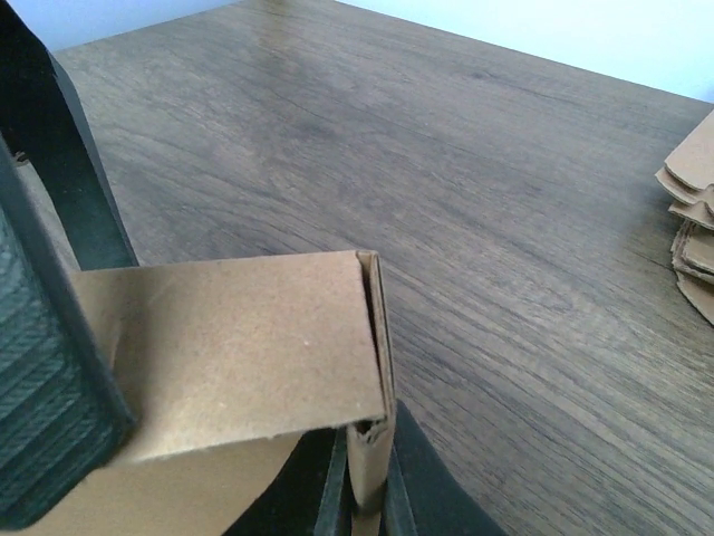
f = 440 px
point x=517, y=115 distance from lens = 38.0 cm.
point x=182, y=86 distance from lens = 41.4 cm.
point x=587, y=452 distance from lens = 17.7 cm.
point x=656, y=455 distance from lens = 17.7 cm.
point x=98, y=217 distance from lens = 8.6 cm.
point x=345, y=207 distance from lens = 28.7 cm.
